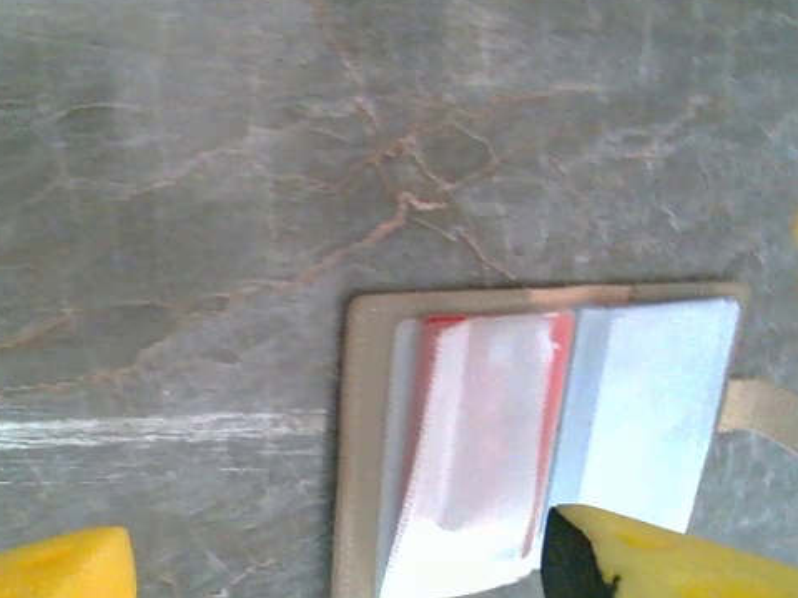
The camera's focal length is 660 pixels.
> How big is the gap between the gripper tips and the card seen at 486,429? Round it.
About 0.12 m
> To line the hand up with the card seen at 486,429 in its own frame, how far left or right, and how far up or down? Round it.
Right: 0.05 m; down: 0.05 m
